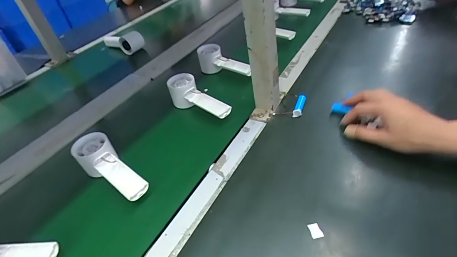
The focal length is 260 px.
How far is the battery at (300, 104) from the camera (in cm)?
50.3
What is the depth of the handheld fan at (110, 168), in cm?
43.1
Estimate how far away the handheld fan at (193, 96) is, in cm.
54.9
